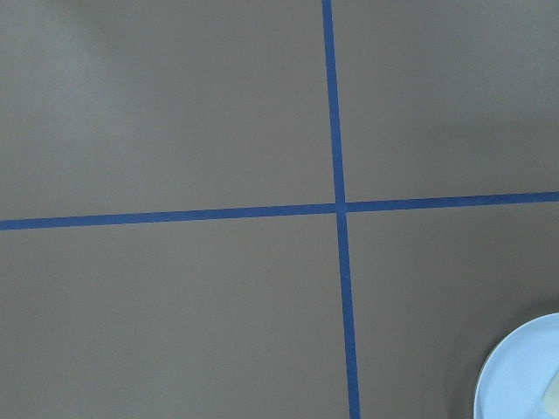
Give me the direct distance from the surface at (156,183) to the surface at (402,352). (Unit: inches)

I'd say 11.5 inches.

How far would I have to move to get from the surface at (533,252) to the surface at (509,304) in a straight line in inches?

About 2.2 inches.

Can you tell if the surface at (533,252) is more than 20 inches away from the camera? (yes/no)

No.

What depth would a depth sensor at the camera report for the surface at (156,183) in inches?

Looks like 16.3 inches.

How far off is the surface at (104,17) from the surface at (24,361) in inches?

I get 14.4 inches.

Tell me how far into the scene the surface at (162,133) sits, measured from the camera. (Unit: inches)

The depth is 16.5 inches.

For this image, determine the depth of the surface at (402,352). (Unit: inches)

Approximately 15.2 inches.

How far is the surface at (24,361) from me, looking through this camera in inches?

15.7 inches or so.

